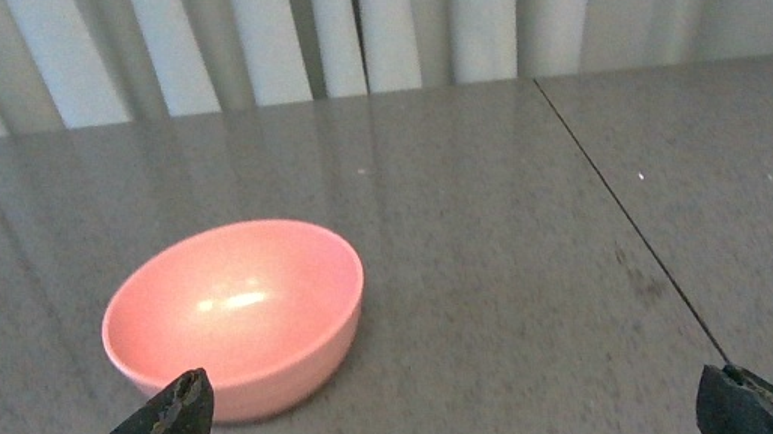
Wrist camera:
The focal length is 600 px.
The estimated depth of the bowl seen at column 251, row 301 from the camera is 38 cm.
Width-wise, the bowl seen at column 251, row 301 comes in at 13 cm.
